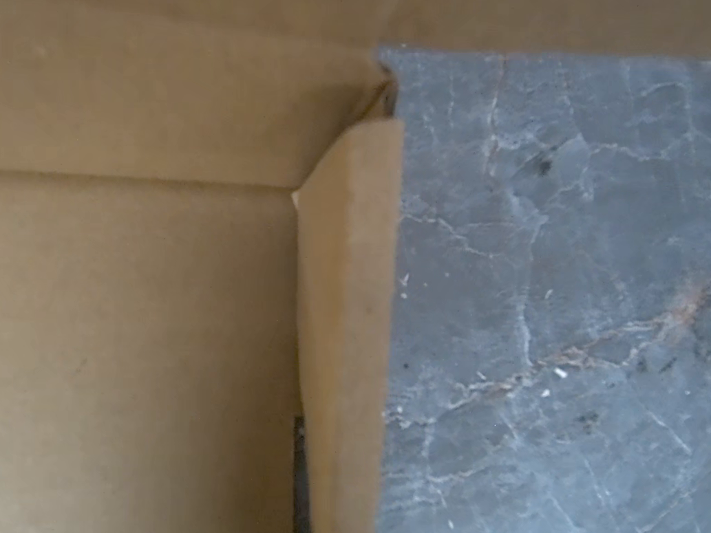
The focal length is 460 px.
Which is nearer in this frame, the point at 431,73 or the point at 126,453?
the point at 126,453

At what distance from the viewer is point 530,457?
0.433 ft

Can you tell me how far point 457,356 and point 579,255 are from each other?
1.88 inches

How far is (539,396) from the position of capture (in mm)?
133

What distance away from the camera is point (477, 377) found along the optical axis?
0.126m

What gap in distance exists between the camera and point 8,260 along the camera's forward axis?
0.299 ft

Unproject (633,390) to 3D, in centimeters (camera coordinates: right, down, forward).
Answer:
(8.6, 3.6, 14.5)

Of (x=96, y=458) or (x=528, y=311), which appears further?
(x=528, y=311)

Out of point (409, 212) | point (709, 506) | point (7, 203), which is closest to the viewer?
point (7, 203)

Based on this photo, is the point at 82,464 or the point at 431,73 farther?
the point at 431,73

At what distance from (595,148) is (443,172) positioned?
51 mm

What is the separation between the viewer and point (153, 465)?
9.9cm

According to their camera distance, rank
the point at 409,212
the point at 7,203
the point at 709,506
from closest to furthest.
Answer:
1. the point at 7,203
2. the point at 409,212
3. the point at 709,506

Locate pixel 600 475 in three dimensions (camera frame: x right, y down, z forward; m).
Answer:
(0.075, 0.060, 0.141)

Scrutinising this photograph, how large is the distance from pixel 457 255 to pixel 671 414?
0.304 feet

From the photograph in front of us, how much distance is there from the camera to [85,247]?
96 mm

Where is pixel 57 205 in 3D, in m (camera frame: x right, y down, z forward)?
(-0.062, -0.012, 0.094)

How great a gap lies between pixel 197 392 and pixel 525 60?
0.118 m

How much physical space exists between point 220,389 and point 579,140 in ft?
0.383

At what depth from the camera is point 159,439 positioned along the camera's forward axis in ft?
0.325

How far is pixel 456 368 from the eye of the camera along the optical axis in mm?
124

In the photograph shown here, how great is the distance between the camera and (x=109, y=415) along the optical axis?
9.6 centimetres

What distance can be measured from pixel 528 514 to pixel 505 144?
0.323 ft
